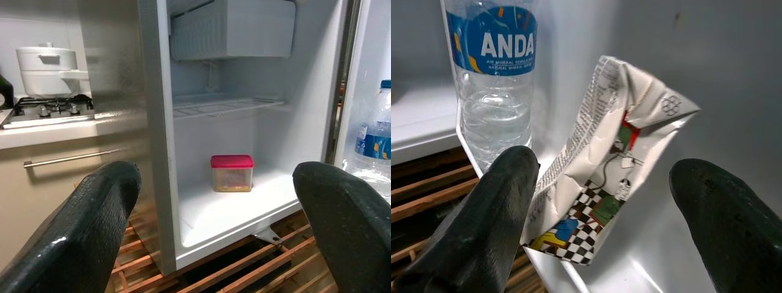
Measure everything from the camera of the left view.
| viewer distance to the white pot at column 52, row 64 | 854 millimetres. |
| viewer distance to point column 326, row 230 | 81 millimetres. |
| viewer distance to point column 237, row 138 | 648 millimetres. |
| viewer distance to point column 185, row 42 | 568 millimetres. |
| viewer distance to point column 288, row 116 | 572 millimetres. |
